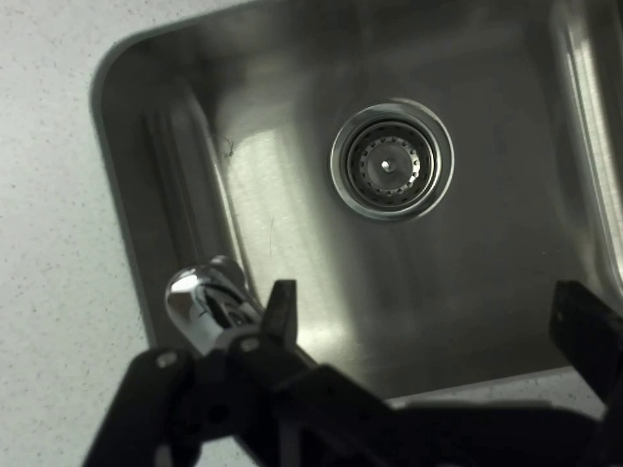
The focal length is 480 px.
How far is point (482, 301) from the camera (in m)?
0.446
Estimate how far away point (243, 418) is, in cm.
11.7
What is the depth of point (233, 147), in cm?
45.6
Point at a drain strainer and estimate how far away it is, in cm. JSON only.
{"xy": [391, 148], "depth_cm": 46.4}
